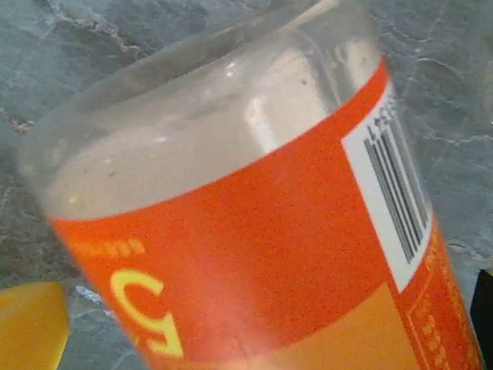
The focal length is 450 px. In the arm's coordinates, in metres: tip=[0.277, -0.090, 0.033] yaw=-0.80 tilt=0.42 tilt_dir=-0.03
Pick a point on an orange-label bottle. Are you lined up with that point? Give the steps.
Orange-label bottle: at (292, 279)
Going straight down, the gripper lands at: (241, 249)
Gap right in the picture ≈ -0.007 m (as if seen from straight overhead; perspective puts the point's pixel right of the landing spot)
Gap up in the picture ≈ 0.023 m (as if seen from straight overhead; perspective puts the point's pixel below the landing spot)
Picture right, in the arm's axes = (cos(yaw), sin(yaw)) = (cos(-0.80), sin(-0.80)) = (0.697, -0.717)
Picture up, in the arm's axes = (-sin(yaw), cos(yaw)) = (0.717, 0.697)
Move = gap right · picture right + gap up · picture up = -0.007 · (0.697, -0.717) + 0.023 · (0.717, 0.697) = (0.012, 0.021) m
Goal = tip + move = (0.277, -0.090) + (0.012, 0.021) = (0.289, -0.069) m
Distance to move = √(0.012² + 0.021²) = 0.024 m
Lined up (within 0.02 m)? 0.024 ≥ 0.02, so no
